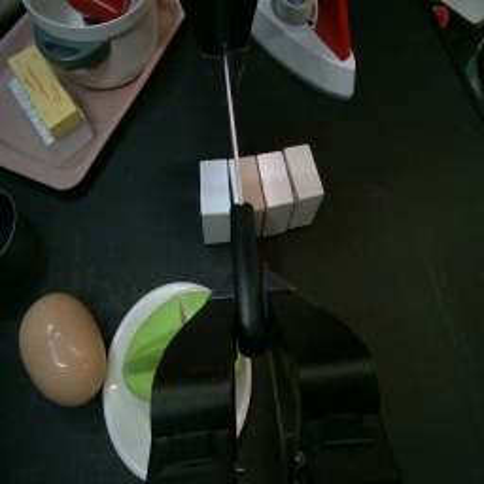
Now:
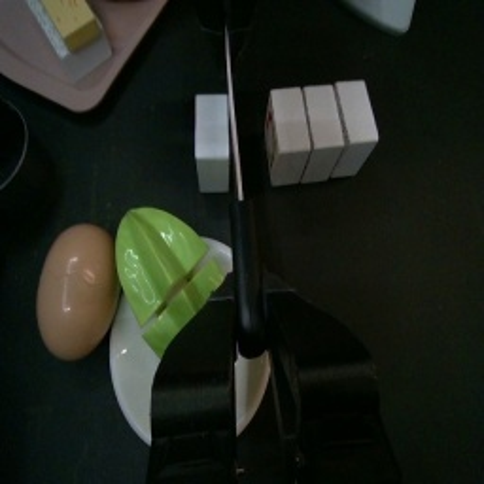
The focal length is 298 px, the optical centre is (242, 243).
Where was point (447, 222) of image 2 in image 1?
[396, 258]
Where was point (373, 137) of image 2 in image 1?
[319, 192]
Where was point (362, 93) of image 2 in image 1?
[307, 156]
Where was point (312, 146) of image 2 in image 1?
[266, 205]
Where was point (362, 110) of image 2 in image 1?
[307, 170]
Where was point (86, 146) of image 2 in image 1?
[69, 219]
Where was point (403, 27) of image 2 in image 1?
[348, 93]
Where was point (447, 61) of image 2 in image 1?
[388, 118]
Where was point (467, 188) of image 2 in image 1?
[413, 226]
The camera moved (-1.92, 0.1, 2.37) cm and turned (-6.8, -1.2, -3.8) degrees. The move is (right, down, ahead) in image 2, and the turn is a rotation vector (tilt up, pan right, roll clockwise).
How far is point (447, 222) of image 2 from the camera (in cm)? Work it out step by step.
In image 1: (396, 258)
Lens distortion: small
Without the rotation = (396, 258) rotated by (6.8, 1.2, 3.8) degrees = (404, 233)
Parallax in x = 404 - 447 = -43 px
Pixels from centre = 404 - 242 = 162 px
Depth = (focal length * move right - pixels from centre * move ahead) / parallax = (298 * (-1.92) - 162 * 2.37) / (-43) = (-572.16 - 383.94) / (-43) = -956.1 / (-43) = 22.2 cm
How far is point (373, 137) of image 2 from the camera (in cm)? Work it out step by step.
In image 1: (319, 192)
Lens distortion: small, but non-square pixels can throw off triangulation
Depth: about 18.0 cm
